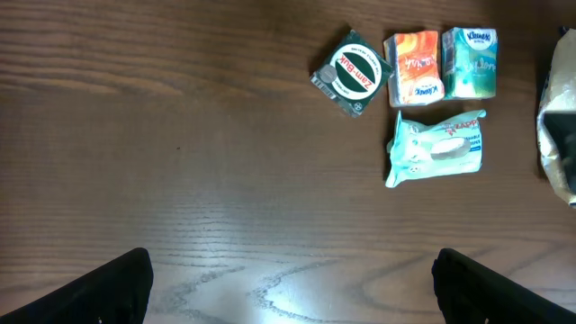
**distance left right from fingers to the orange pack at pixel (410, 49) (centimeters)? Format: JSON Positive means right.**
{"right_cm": 12.4}

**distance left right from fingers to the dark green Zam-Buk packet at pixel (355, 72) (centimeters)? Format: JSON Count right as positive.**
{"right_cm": 6.6}

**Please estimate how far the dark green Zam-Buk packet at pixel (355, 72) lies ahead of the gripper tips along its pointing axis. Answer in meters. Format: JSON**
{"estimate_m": 0.237}

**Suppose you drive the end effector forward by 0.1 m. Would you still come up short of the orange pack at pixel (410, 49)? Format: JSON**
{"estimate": true}

